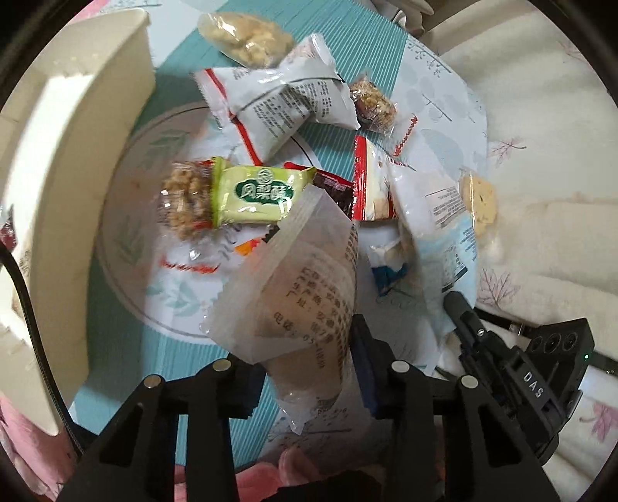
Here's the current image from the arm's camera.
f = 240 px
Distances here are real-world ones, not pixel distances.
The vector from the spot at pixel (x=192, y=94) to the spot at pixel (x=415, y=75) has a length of 26.9 centimeters.
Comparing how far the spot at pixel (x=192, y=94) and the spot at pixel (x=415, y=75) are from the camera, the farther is the spot at pixel (x=415, y=75).
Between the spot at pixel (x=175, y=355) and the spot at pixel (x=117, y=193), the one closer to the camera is the spot at pixel (x=117, y=193).
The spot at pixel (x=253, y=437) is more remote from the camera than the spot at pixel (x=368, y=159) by 3.1 centimeters.
